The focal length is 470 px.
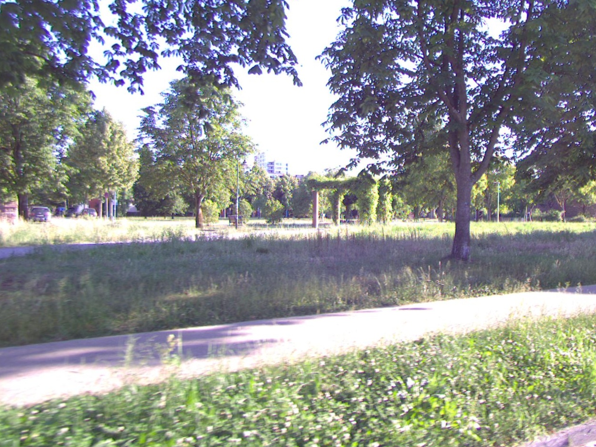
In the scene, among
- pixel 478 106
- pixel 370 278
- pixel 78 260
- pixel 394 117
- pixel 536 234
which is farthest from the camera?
pixel 536 234

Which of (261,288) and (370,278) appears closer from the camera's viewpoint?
(261,288)

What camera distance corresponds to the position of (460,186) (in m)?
10.5

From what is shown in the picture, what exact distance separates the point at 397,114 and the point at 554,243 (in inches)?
303

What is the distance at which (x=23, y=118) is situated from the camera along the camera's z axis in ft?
86.0

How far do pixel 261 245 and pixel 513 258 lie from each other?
6.17 metres

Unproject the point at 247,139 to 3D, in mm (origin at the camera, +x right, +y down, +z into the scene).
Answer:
(-3424, -5527, 32705)

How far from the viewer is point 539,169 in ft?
49.6

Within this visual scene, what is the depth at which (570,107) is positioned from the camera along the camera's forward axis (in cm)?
1131

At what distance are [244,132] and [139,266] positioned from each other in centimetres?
2443

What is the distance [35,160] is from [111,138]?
20495mm

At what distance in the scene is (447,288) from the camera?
763 cm

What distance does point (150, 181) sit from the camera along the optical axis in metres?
33.7

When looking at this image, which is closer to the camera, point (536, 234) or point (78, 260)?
point (78, 260)

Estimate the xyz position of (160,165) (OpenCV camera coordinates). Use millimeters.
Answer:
(-8264, -3408, 29344)

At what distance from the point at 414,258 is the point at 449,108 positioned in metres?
3.47

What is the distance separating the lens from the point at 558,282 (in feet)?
27.8

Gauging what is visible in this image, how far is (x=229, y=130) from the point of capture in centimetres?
3122

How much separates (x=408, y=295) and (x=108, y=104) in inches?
1812

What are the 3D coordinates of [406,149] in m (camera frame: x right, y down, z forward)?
(3.15, -2.07, 13.41)

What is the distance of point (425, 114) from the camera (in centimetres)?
1302

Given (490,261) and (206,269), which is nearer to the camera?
(206,269)

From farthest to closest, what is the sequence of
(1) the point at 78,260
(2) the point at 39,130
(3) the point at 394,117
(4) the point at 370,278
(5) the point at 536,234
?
(2) the point at 39,130, (5) the point at 536,234, (3) the point at 394,117, (1) the point at 78,260, (4) the point at 370,278
